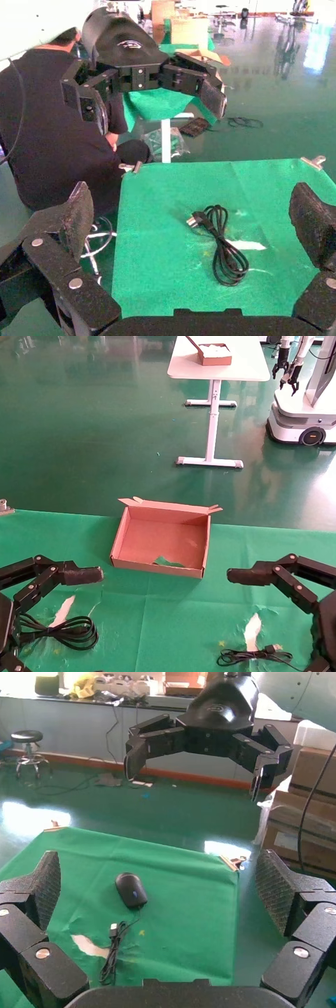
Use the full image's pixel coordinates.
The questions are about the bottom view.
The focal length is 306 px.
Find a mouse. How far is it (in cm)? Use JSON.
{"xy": [130, 889], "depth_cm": 71.0}
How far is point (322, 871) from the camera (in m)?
2.028
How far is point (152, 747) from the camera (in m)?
0.321
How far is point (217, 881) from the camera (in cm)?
78.7
